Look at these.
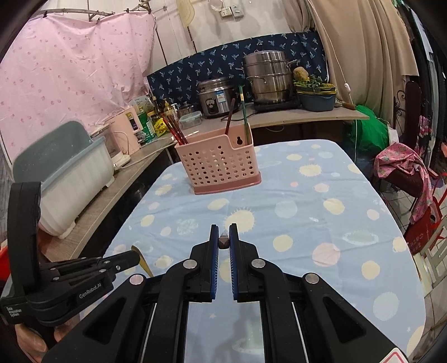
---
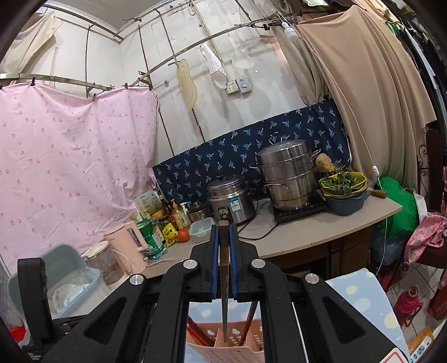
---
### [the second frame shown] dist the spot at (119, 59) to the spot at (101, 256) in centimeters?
I get 164.5 centimeters.

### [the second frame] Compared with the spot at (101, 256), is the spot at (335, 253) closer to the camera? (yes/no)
no

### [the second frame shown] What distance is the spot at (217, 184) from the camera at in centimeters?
Its depth is about 96.9 centimeters.

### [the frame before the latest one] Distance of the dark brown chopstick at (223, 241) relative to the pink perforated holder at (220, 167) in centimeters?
They're about 31.3 centimeters apart.

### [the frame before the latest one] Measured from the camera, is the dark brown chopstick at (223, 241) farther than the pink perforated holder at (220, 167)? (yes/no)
no

